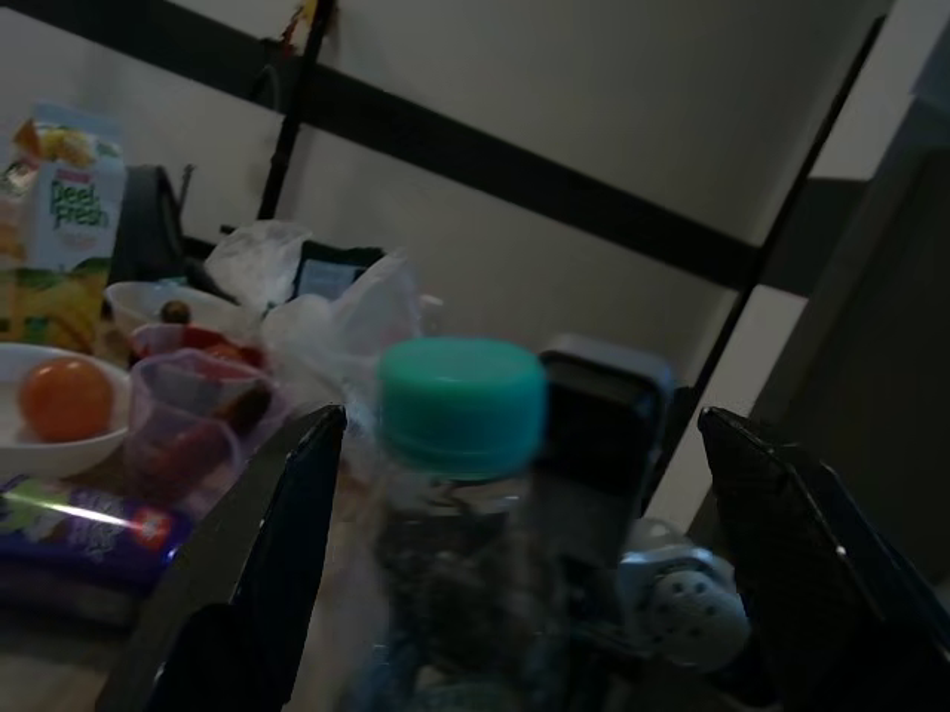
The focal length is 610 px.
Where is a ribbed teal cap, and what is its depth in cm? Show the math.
Pixel: (463, 401)
Endpoints: (382, 408), (545, 408)
Size in pixels = 545 - 382 = 163 px
Real size ≈ 2.7 cm
Distance = focal length × real size / size in pixels = 610 × 2.7 / 163 = 10.1 cm
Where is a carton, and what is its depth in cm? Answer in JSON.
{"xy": [64, 178], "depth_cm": 53.7}
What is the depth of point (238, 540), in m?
0.070
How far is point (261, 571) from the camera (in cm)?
6.9
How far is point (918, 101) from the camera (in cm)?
98.3
